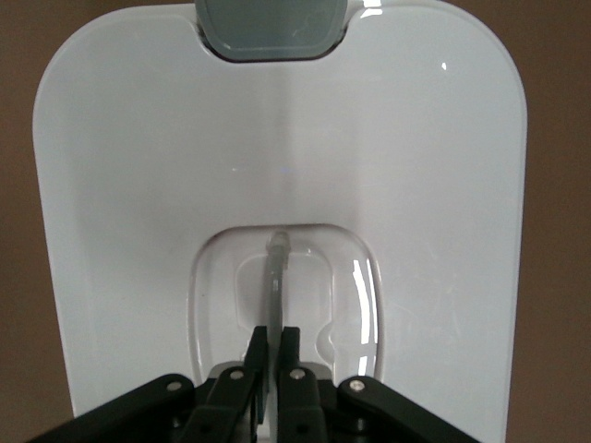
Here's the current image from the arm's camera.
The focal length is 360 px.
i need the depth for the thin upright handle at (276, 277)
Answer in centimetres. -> The depth is 15.9 centimetres.
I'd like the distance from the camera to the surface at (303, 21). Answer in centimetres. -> Roughly 14.9 centimetres from the viewpoint.
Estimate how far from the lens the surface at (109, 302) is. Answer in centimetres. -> About 17.1 centimetres.
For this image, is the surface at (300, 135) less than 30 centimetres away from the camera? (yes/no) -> Yes
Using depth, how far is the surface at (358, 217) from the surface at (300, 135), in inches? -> 1.8 inches
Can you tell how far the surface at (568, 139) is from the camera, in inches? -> It's about 12.5 inches away.
